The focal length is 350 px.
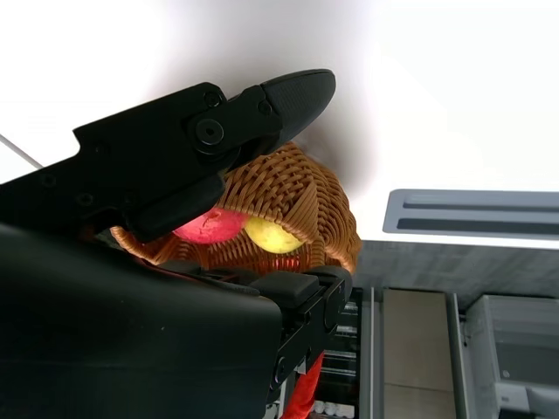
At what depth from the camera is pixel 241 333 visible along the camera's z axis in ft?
0.250

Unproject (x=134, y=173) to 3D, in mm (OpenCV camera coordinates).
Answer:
(-31, -8, 72)

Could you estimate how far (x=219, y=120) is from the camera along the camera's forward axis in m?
0.081

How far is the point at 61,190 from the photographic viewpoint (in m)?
0.065

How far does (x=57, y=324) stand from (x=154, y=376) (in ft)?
0.065

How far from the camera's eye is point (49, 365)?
5.0cm

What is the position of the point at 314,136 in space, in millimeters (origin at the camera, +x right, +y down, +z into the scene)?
(25, -60, 273)

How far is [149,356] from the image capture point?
6.1cm

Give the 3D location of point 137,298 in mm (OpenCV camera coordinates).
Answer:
(-25, 15, 60)

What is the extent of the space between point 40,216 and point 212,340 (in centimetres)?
4.0

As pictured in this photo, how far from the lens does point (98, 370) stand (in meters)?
0.055

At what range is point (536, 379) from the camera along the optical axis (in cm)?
189.4

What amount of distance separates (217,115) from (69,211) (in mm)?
38

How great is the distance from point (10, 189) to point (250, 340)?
0.184 ft

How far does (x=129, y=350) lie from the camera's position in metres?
0.058

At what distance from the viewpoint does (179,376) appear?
0.214 feet
